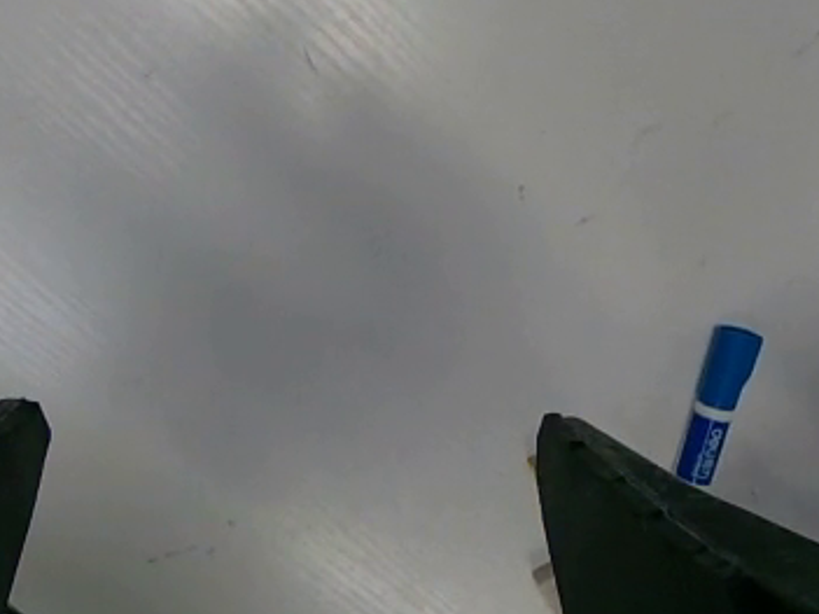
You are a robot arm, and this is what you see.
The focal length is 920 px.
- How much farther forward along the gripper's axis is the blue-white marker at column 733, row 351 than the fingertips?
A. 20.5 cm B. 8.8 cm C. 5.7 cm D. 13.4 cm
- D.
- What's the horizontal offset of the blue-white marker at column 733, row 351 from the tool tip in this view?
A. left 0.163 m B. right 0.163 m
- B.
